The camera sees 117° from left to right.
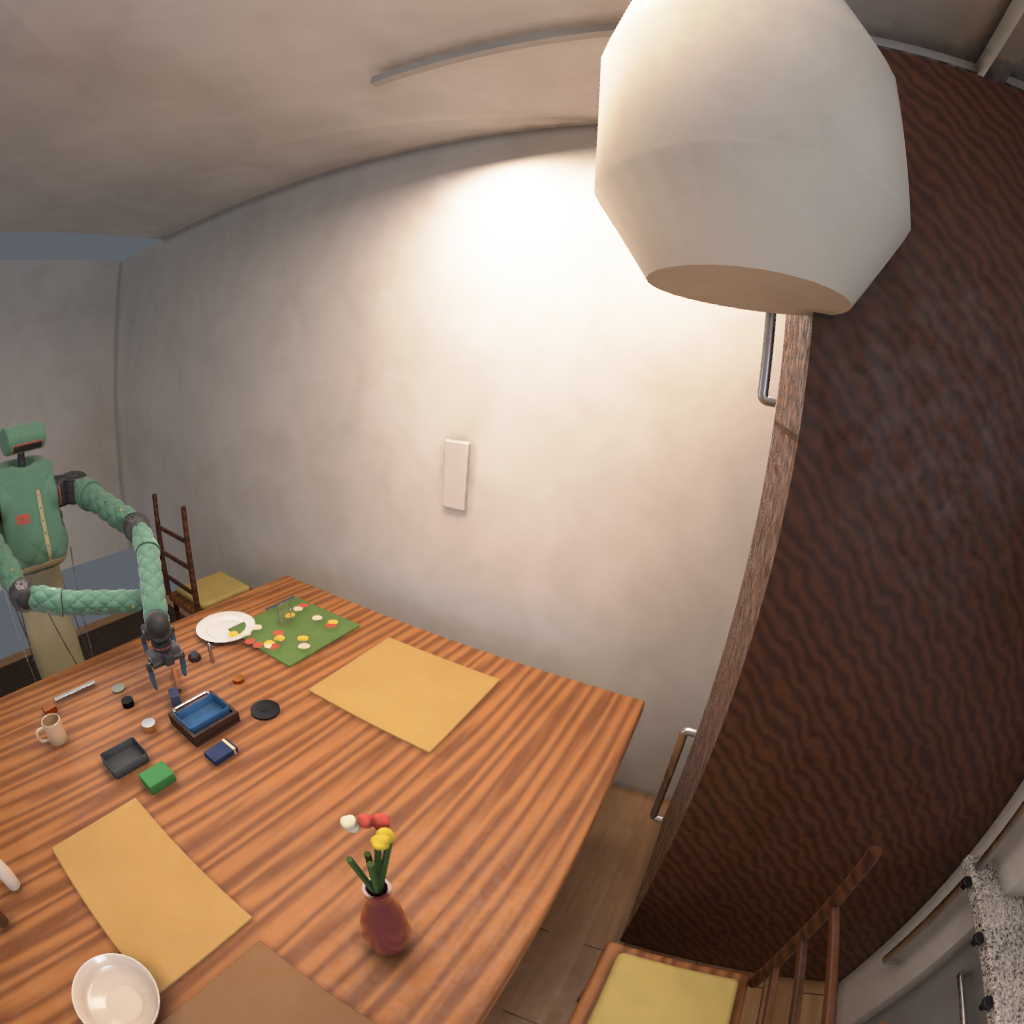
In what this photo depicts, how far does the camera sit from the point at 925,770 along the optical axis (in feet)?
2.567

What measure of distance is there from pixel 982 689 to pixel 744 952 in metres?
1.198

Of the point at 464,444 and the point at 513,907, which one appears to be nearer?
the point at 513,907

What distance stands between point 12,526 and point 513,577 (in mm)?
2182

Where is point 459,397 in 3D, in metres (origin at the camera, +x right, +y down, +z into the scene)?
(-0.219, -0.477, 2.042)

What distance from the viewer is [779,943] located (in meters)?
1.034

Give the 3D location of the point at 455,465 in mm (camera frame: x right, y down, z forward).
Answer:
(-238, -196, 2099)

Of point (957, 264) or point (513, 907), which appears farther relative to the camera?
point (513, 907)

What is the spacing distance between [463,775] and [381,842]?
0.698 m

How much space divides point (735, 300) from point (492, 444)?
4.300 ft

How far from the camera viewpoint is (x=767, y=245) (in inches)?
21.18

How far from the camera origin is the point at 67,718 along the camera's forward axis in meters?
1.070

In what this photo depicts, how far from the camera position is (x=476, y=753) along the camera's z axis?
1.341 meters

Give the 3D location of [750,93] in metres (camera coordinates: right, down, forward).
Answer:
(0.299, -0.525, 0.422)

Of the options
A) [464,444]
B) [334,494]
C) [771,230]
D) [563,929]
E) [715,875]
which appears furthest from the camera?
[334,494]

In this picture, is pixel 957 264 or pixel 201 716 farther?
pixel 201 716

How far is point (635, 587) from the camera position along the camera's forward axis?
6.196 ft

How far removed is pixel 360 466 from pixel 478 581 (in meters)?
0.810

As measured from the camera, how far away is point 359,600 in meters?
2.581

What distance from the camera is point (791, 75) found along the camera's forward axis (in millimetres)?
393

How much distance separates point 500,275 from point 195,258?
2486mm

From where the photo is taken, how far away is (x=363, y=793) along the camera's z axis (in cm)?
113.4

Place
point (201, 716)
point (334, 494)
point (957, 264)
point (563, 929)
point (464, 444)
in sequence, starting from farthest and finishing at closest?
point (334, 494), point (464, 444), point (563, 929), point (201, 716), point (957, 264)
